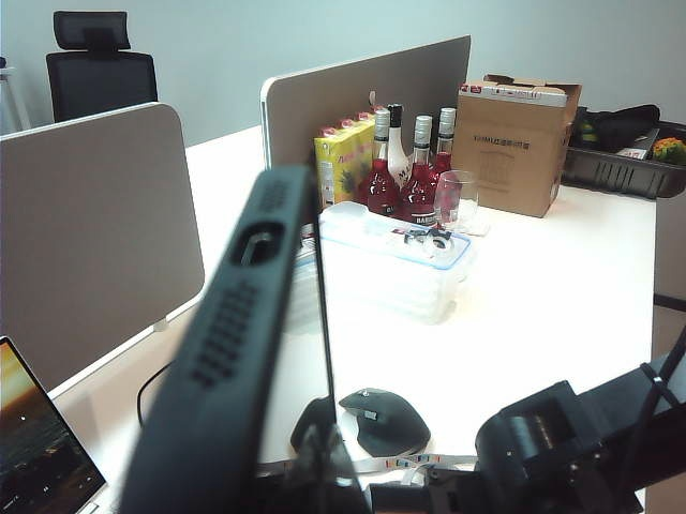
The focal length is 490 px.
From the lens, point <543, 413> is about 11 in away.
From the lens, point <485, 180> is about 49 in away.
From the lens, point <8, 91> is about 128 in away.
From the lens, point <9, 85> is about 128 in away.
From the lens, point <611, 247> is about 43 in away.
